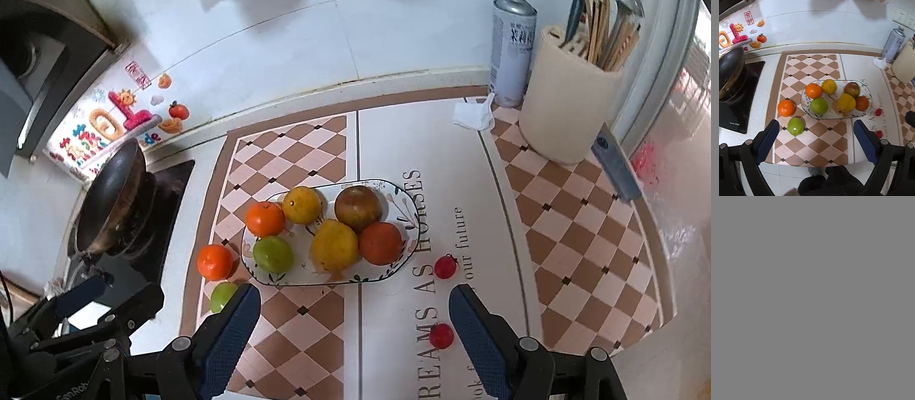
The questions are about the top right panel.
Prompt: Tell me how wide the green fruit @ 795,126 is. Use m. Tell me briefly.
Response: About 0.059 m, judging by the image.

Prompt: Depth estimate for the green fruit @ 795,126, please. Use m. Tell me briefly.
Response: The green fruit @ 795,126 sits about 0.309 m away.

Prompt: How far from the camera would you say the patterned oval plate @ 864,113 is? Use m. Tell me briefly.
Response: About 0.342 m.

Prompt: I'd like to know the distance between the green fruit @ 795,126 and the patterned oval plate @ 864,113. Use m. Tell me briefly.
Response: My estimate is 0.246 m.

